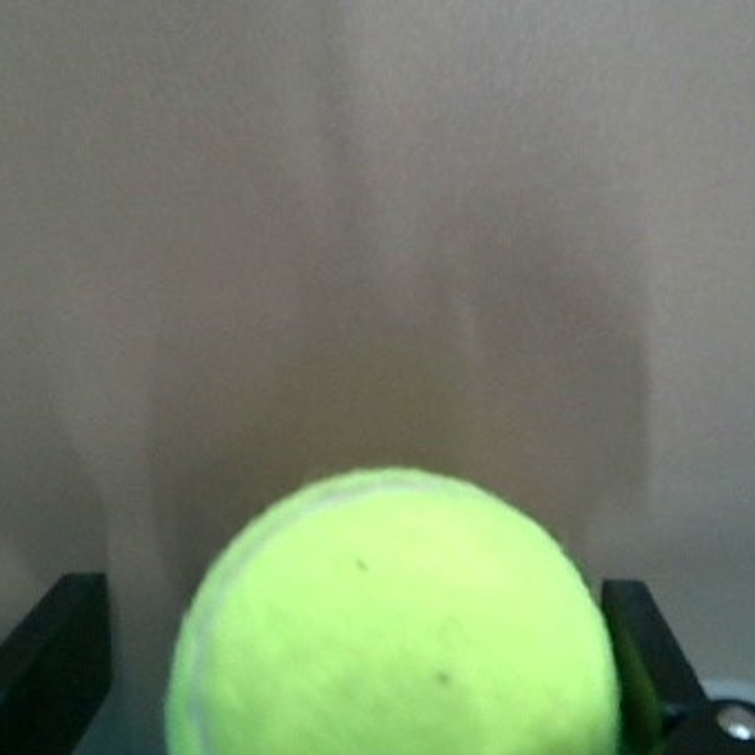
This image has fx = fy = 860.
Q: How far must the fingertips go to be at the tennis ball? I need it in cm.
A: approx 3.7 cm
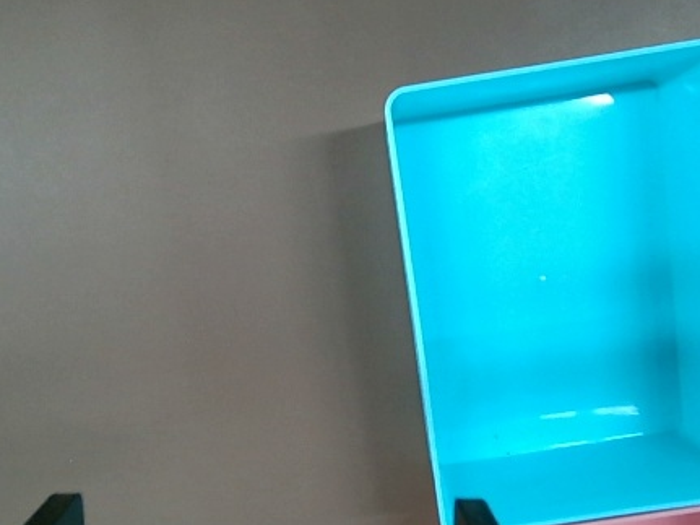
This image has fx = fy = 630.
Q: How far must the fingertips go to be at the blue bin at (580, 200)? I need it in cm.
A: approx 44.8 cm
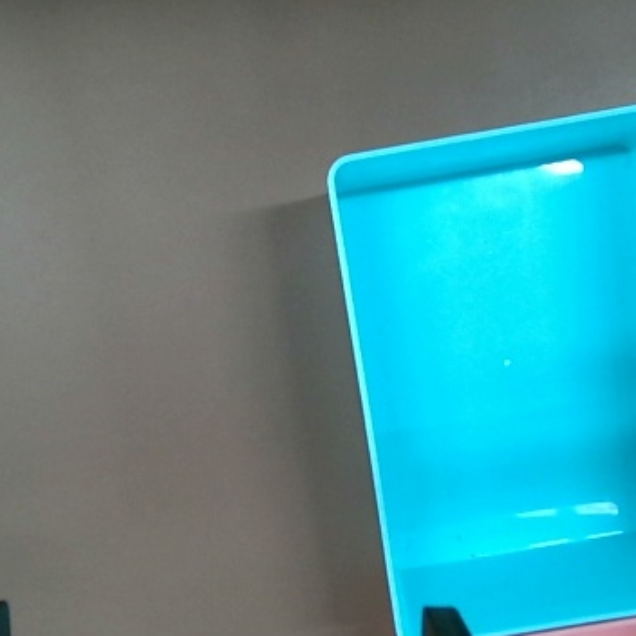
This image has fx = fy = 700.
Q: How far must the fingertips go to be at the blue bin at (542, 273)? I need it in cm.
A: approx 44.8 cm
